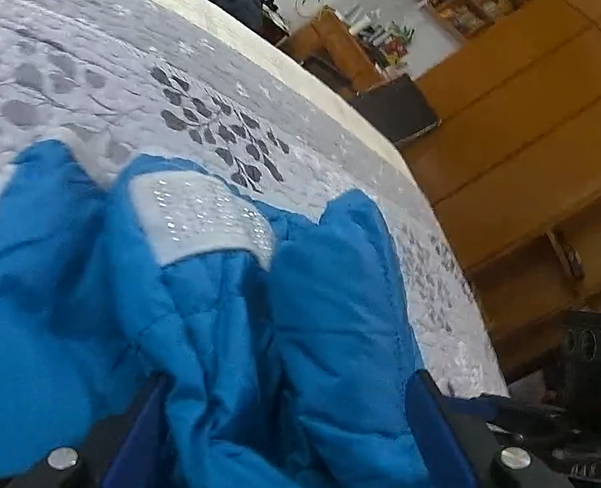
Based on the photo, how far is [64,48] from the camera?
0.878ft

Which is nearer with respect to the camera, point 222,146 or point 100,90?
point 100,90

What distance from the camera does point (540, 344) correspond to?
5.912ft

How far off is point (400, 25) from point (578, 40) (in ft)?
5.602

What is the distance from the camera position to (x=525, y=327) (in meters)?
1.746

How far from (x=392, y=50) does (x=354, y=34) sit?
0.432m

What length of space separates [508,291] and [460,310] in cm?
130.0

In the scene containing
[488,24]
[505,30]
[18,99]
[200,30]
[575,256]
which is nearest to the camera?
[18,99]

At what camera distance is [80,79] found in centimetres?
26.6

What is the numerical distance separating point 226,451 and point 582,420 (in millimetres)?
219

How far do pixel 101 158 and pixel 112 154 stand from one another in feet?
0.039

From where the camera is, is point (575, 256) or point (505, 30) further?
point (505, 30)

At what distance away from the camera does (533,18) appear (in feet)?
5.535

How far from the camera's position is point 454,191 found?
71.65 inches

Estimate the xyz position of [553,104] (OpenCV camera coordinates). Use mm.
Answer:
(1166, -674, 1567)

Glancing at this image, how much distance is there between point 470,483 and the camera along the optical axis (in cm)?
6.6

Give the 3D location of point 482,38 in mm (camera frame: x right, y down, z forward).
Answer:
(980, -1132, 1869)

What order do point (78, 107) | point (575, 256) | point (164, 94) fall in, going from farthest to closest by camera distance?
1. point (575, 256)
2. point (164, 94)
3. point (78, 107)

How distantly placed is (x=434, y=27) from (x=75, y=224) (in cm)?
336.1

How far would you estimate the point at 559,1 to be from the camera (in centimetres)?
159.9

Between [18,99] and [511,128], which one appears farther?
[511,128]

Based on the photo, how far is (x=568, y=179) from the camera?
4.842 ft

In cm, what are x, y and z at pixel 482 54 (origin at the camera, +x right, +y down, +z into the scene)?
(95.2, -101.8, 185.3)
